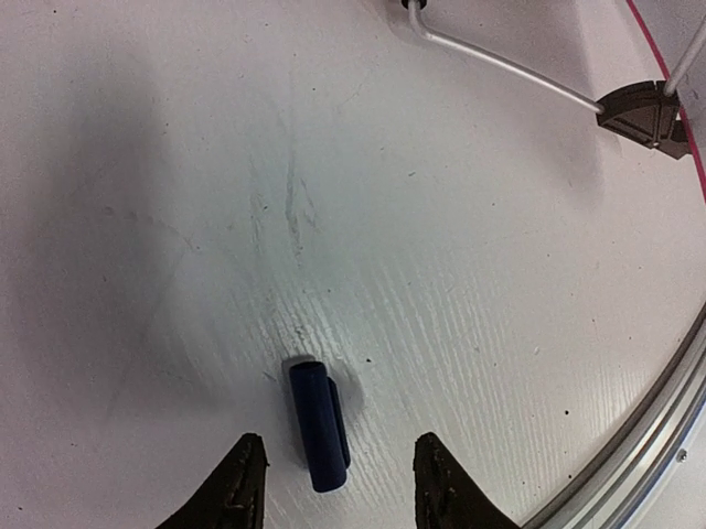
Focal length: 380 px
**Distance of the point at [35, 177] from the lens?**
8.9 cm

**How far into the scene is the point at [188, 28], counting from the camera?**
10.6 cm

**Out of the point at [225, 339] and the point at [427, 248], which is closer in?**
The point at [225, 339]

